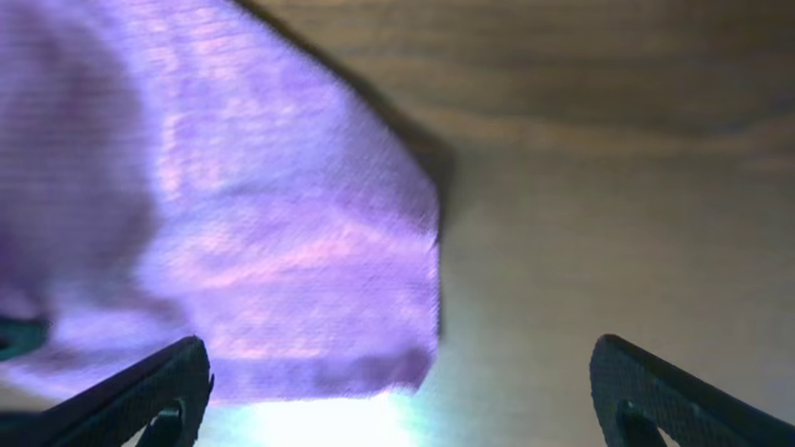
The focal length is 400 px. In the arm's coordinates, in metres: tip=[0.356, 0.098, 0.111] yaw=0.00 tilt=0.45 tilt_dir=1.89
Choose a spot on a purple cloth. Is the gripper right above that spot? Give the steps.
Purple cloth: pixel (219, 206)
Spot straight below the gripper: (428, 286)
Gap right in the image ≈ -0.121 m
Gap up in the image ≈ 0.042 m
Image right, in the arm's axes = (cos(yaw), sin(yaw)) = (cos(0.00), sin(0.00)) = (1.000, 0.000)
Image up, in the arm's axes = (-sin(yaw), cos(yaw)) = (0.000, 1.000)
Move = gap right * image right + gap up * image up = -0.121 * (1.000, 0.000) + 0.042 * (0.000, 1.000) = (-0.121, 0.042) m
Goal = tip + move = (0.356, 0.098) + (-0.121, 0.042) = (0.235, 0.140) m
Distance to move = sqrt((-0.121)^2 + 0.042^2) = 0.128 m
Lined up (within 0.02 m)? 0.128 >= 0.02, so no
